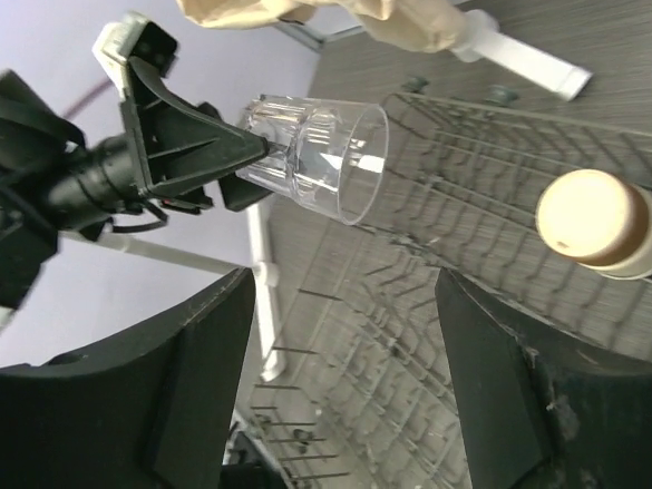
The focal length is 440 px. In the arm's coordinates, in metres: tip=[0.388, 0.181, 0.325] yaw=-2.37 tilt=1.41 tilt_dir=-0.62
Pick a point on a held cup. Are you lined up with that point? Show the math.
Held cup: at (323, 162)
Where the gripper would land if lowered vertically: (638, 368)
Gap right in the picture ≈ -0.070 m
Gap up in the picture ≈ 0.104 m
Picture right, in the arm's axes = (cos(yaw), sin(yaw)) = (cos(-2.37), sin(-2.37)) = (-0.717, -0.697)
Picture up, in the arm's axes = (-sin(yaw), cos(yaw)) = (0.697, -0.717)
Move = gap right × picture right + gap up × picture up = -0.070 × (-0.717, -0.697) + 0.104 × (0.697, -0.717) = (0.123, -0.026) m
Goal = tip + move = (0.388, 0.181) + (0.123, -0.026) = (0.511, 0.155) m
Length of the move = √(0.123² + (-0.026)²) = 0.126 m
Lined up (within 0.02 m)? 0.126 ≥ 0.02, so no
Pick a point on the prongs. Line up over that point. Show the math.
Prongs: at (367, 355)
Where the gripper would land if lowered vertically: (638, 368)
Gap right in the picture ≈ -0.305 m
Gap up in the picture ≈ 0.050 m
Picture right, in the arm's axes = (cos(yaw), sin(yaw)) = (cos(-2.37), sin(-2.37)) = (-0.717, -0.697)
Picture up, in the arm's axes = (-sin(yaw), cos(yaw)) = (0.697, -0.717)
Move = gap right × picture right + gap up × picture up = -0.305 × (-0.717, -0.697) + 0.050 × (0.697, -0.717) = (0.254, 0.177) m
Goal = tip + move = (0.388, 0.181) + (0.254, 0.177) = (0.642, 0.358) m
Length of the move = √(0.254² + 0.177²) = 0.310 m
Lined up already (within 0.02 m)? 0.310 ≥ 0.02, so no
